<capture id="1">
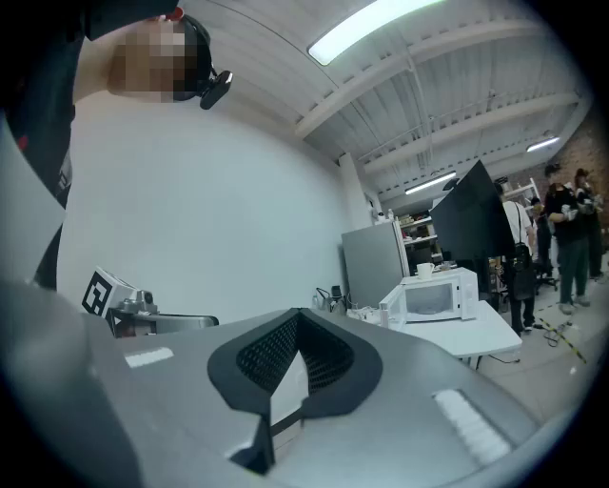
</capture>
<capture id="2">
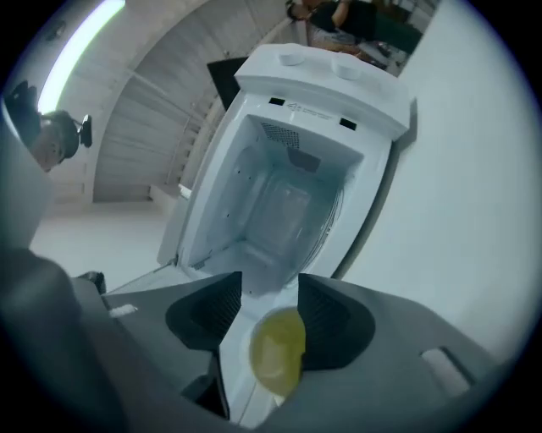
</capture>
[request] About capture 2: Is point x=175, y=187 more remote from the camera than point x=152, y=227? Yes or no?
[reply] Yes
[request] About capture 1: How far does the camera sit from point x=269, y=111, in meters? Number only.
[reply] 1.28
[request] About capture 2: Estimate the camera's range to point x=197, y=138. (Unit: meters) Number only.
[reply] 1.84
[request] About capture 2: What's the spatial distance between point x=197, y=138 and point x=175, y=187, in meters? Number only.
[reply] 0.92
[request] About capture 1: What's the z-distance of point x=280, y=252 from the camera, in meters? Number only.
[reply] 0.98
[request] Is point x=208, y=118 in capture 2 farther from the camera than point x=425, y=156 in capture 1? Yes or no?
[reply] No
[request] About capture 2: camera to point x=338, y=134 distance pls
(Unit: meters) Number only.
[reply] 0.14
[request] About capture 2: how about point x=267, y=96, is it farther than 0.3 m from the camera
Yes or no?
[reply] No
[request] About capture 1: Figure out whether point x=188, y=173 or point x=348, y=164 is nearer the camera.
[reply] point x=188, y=173
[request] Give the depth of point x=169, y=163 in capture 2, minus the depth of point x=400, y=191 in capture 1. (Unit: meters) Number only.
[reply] -1.66
